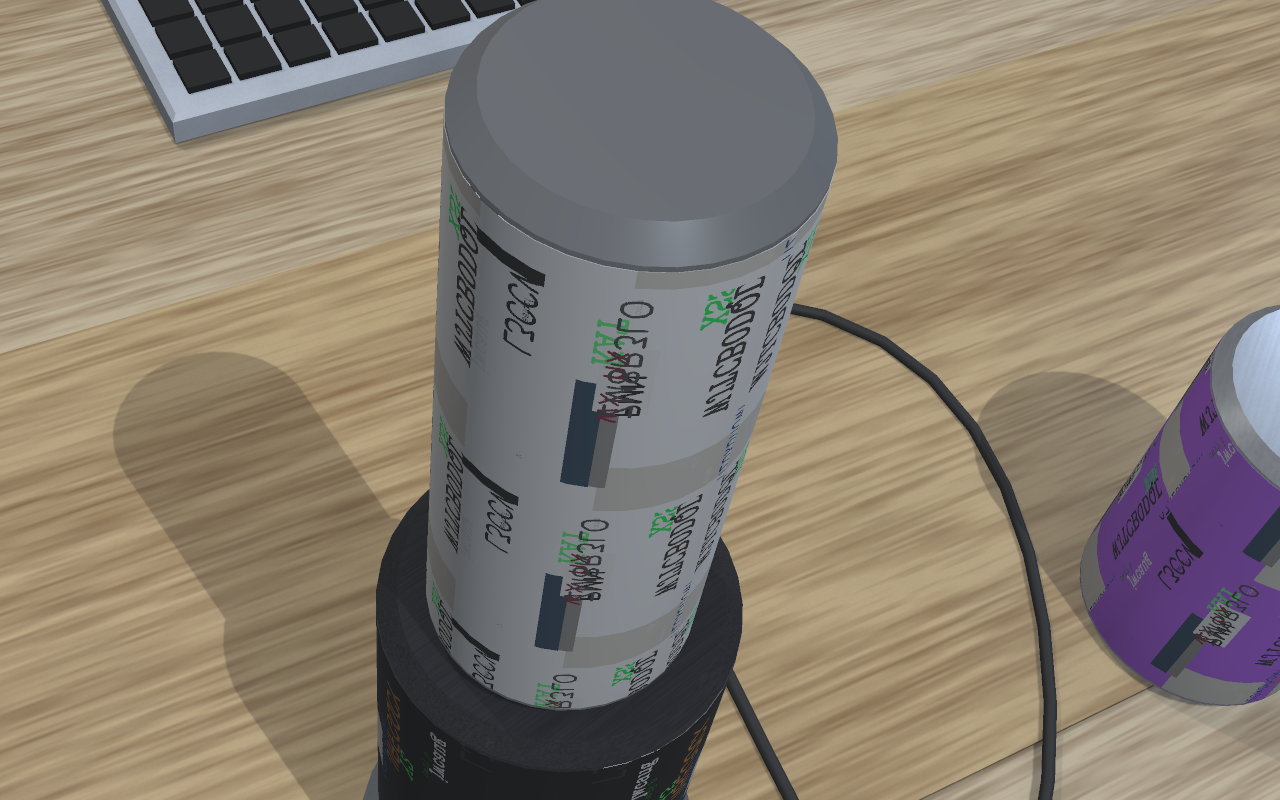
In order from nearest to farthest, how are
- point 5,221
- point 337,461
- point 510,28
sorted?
point 510,28 < point 337,461 < point 5,221

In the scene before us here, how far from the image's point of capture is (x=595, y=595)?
0.868 ft

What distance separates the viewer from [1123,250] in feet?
1.974

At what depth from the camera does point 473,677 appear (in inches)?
11.82

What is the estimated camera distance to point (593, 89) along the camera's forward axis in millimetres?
210

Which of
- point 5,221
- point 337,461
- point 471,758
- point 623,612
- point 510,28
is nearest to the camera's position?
point 510,28

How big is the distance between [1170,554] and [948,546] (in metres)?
0.079

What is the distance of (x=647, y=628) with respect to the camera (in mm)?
281

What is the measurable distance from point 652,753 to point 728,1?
426 mm

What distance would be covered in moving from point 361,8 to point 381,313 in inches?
5.54

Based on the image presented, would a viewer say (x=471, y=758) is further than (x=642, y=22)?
Yes

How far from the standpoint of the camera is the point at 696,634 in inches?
12.47

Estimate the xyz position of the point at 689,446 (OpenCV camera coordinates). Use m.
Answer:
(0.007, 0.007, 0.235)

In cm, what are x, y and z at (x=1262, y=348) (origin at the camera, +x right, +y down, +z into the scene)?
(16.7, -1.4, 43.0)

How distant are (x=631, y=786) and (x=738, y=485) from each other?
0.209m

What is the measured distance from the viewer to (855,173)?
1.996ft

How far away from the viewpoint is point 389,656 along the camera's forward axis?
1.016 feet

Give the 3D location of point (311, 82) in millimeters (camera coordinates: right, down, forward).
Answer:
(-120, -116, 585)

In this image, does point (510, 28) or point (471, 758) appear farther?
point (471, 758)

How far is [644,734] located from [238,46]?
0.372 meters

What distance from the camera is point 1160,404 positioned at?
55.9cm

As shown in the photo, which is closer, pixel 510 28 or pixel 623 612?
pixel 510 28

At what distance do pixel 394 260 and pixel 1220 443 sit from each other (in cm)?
27.9
